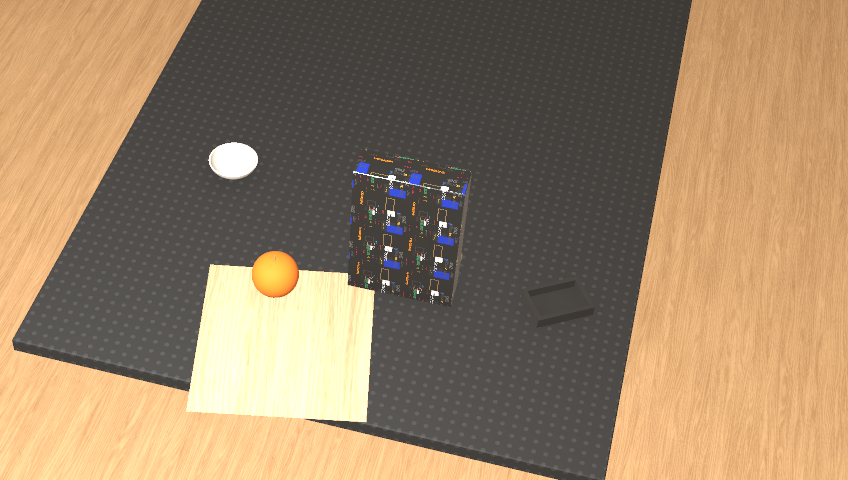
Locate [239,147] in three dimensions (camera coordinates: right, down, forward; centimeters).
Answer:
(-33.9, -17.0, 269.1)

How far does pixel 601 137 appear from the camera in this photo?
9.197 feet

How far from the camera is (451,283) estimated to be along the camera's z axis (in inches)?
96.22

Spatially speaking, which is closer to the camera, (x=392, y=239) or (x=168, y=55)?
(x=392, y=239)

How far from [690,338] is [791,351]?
0.234 meters

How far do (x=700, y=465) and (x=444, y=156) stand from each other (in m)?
0.943

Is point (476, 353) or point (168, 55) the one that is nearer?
point (476, 353)

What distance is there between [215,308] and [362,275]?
0.830 ft

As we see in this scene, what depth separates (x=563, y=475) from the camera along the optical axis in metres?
2.291

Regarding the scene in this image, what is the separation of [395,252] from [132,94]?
161.4 centimetres

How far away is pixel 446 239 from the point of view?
236.9cm

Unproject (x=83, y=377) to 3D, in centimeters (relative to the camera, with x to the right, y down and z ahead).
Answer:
(-74.3, 30.0, 319.1)

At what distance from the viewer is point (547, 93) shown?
2878mm

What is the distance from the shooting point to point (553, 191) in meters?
2.696

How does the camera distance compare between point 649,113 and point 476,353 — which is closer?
point 476,353

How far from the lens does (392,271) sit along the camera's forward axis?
2.455 metres

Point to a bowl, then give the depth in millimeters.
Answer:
[233, 160], 2687 millimeters

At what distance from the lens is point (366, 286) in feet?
8.196
